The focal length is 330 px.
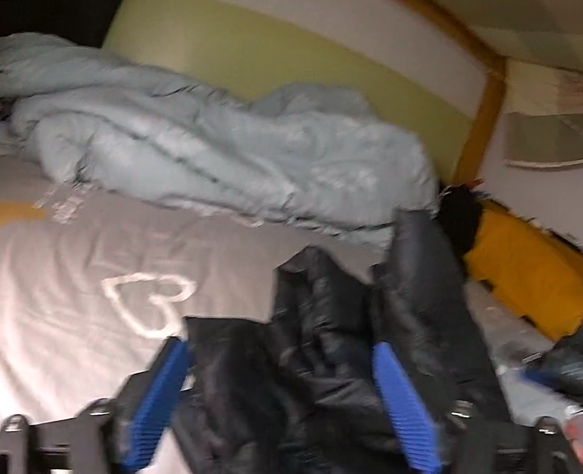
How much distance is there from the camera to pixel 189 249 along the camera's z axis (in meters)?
0.484

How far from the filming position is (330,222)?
0.718m

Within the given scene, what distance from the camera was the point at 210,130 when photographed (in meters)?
0.685

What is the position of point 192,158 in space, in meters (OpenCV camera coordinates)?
(-0.184, -0.149, 0.578)

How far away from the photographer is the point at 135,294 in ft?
1.106

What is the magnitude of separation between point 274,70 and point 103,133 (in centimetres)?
59.6

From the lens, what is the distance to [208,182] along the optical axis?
0.603m

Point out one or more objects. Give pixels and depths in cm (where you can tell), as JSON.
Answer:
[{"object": "grey heart-print bedsheet", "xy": [32, 273], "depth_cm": 27.4}, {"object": "black puffer jacket", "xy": [324, 326]}, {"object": "crumpled pale-blue duvet", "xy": [202, 151], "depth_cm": 58.5}]

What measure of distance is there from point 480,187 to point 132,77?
1311 millimetres

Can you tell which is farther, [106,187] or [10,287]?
[106,187]

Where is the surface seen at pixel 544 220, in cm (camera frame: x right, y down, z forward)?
(90.4, -7.4, 90.8)

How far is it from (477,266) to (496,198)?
0.416 metres

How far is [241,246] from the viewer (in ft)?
1.798

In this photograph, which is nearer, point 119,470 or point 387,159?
point 119,470

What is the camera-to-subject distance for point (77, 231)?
393mm

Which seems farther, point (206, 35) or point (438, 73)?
point (438, 73)

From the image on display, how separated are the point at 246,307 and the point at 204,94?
55.7 centimetres

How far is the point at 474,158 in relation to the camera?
3.998 feet
